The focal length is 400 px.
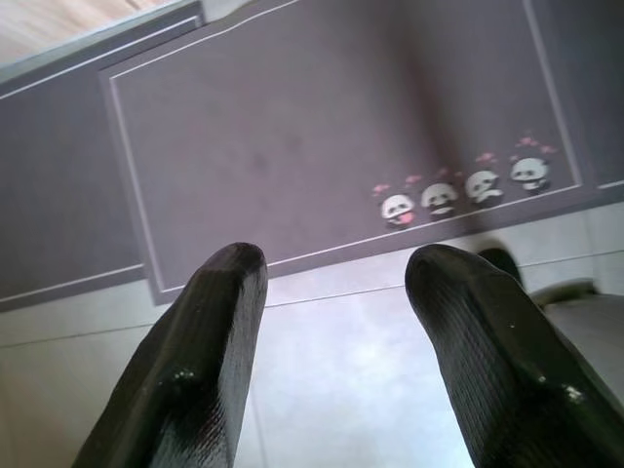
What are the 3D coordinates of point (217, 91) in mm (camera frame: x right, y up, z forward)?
(-170, 247, 690)

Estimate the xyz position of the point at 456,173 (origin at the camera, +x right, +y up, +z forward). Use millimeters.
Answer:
(216, 92, 606)

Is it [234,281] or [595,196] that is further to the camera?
[595,196]

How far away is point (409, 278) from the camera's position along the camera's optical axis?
0.102 metres

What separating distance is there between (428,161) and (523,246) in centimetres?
18.9

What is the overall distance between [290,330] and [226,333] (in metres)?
0.645

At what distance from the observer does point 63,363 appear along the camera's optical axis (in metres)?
0.846

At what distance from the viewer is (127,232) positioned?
0.735m

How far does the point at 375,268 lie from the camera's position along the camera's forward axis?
0.654 metres

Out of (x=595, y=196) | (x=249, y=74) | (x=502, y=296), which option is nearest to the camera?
(x=502, y=296)

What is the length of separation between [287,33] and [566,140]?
47.0cm

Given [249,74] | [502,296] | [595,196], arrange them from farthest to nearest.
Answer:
[249,74] → [595,196] → [502,296]

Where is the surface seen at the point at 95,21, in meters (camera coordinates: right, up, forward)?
(-0.377, 0.362, 0.677)

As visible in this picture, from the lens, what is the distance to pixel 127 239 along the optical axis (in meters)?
0.737

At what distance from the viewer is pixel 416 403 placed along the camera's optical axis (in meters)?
0.646

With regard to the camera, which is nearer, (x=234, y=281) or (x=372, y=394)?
(x=234, y=281)

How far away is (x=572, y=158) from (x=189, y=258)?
2.078 ft

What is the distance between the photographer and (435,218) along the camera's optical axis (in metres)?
0.615

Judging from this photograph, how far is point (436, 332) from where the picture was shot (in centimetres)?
8.9

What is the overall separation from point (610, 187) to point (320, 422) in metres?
0.581

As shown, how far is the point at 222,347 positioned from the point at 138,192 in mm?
738

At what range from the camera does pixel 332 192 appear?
25.69 inches

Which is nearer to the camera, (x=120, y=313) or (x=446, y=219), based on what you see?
(x=446, y=219)
